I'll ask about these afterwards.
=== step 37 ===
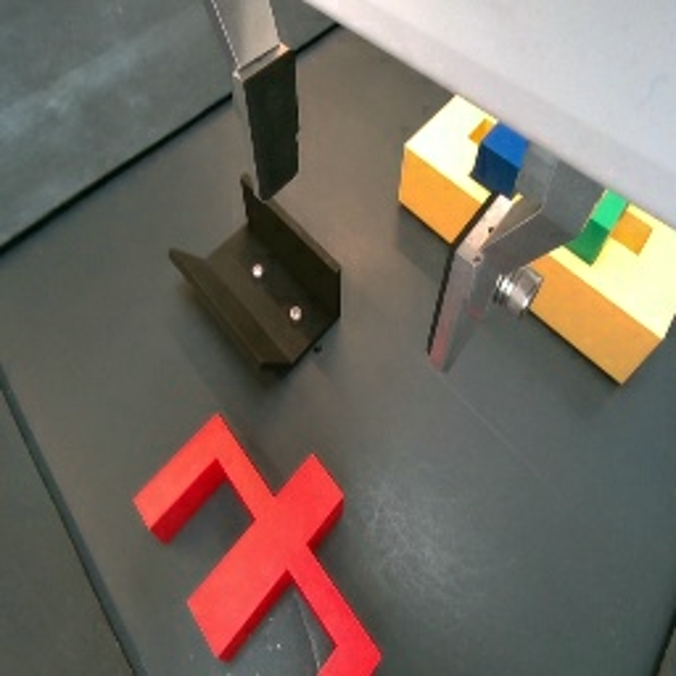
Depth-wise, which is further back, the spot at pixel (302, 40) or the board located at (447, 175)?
the spot at pixel (302, 40)
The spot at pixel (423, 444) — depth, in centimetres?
31.0 cm
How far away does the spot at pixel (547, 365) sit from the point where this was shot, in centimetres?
33.8 cm
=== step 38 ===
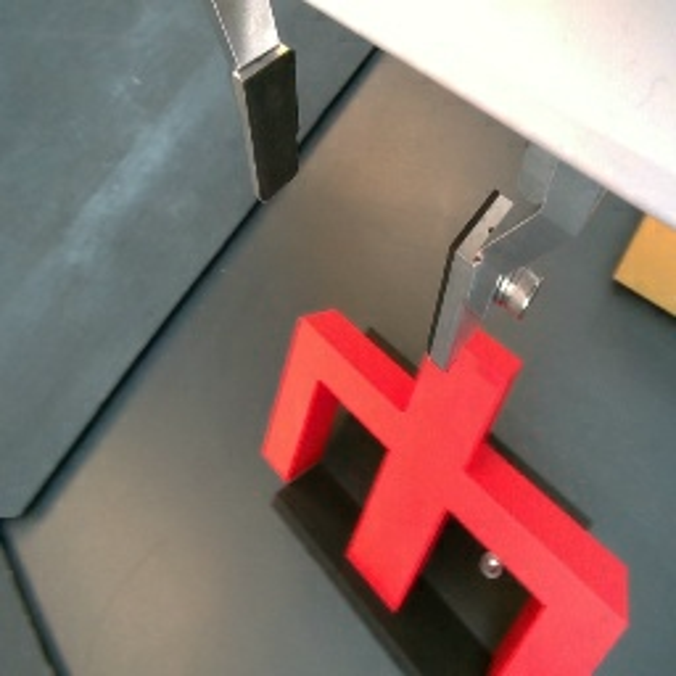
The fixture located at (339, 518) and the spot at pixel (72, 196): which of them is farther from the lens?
the spot at pixel (72, 196)
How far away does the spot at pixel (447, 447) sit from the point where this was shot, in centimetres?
16.6 cm
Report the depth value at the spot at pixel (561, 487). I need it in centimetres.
21.9 cm
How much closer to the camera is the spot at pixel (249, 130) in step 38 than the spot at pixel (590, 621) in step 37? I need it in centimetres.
11.4 cm
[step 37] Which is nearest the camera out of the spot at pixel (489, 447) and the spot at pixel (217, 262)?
the spot at pixel (489, 447)
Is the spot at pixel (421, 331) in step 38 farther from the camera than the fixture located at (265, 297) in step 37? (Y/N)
N
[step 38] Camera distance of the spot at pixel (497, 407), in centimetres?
16.5 cm
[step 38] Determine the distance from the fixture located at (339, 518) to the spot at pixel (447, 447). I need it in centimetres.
7.9 cm
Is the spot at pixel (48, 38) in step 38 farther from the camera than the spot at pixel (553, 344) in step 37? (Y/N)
N
